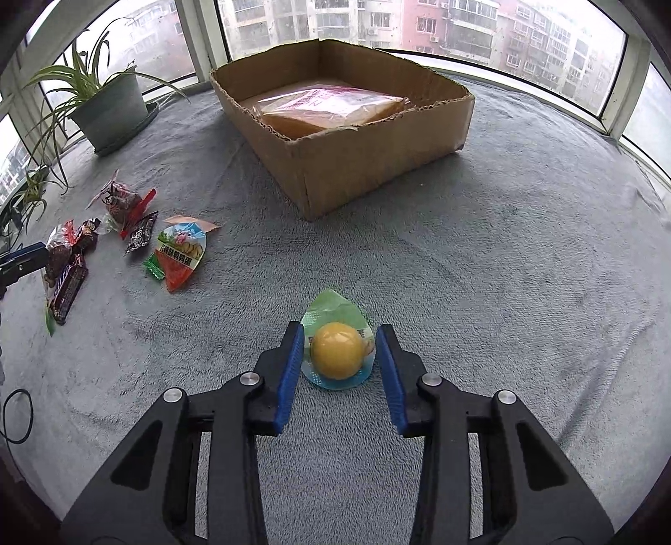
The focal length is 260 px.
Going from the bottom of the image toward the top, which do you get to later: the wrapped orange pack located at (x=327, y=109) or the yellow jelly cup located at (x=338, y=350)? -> the wrapped orange pack
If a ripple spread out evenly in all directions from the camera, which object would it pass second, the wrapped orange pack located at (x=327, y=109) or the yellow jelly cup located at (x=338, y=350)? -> the wrapped orange pack
